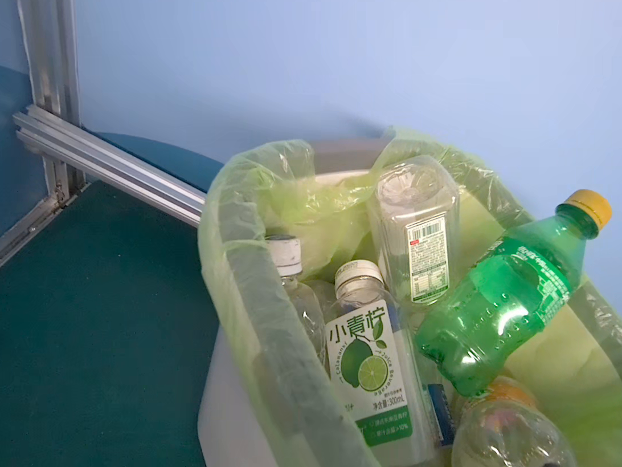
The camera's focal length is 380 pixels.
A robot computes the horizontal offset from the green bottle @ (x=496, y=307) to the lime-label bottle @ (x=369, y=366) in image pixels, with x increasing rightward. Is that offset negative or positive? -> Negative
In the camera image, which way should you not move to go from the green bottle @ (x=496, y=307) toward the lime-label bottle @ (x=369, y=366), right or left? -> Right
